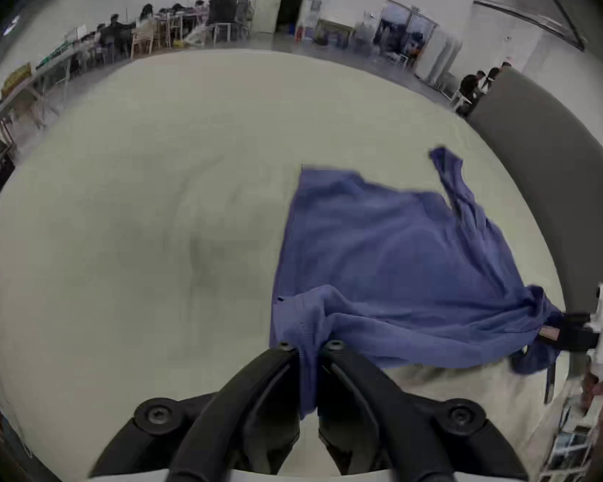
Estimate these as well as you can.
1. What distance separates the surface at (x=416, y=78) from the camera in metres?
4.14 m
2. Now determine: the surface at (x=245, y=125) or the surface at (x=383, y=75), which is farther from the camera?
the surface at (x=383, y=75)
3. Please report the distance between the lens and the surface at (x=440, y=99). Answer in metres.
3.50 m
